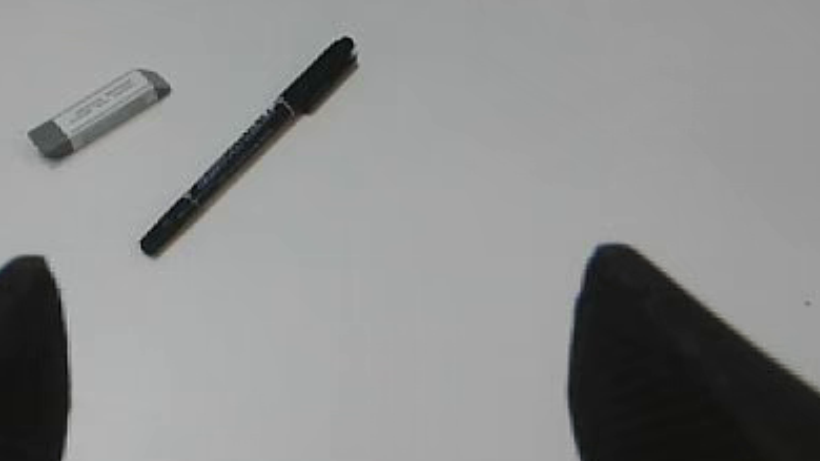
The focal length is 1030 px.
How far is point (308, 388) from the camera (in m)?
0.38
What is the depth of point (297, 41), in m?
0.49
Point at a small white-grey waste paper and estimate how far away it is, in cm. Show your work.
Position in the image: (135, 91)
Edges: (41, 148), (158, 77)
Apparent span = √((158 − 41)² + (148 − 77)²) = 137 px
True span ≈ 5.9 cm
Distance from the camera = focal length × true span ÷ apparent span = 1030 × 5.9 ÷ 137 = 44.4 cm
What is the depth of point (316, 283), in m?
0.41
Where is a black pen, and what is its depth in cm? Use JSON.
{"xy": [326, 70], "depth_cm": 46.4}
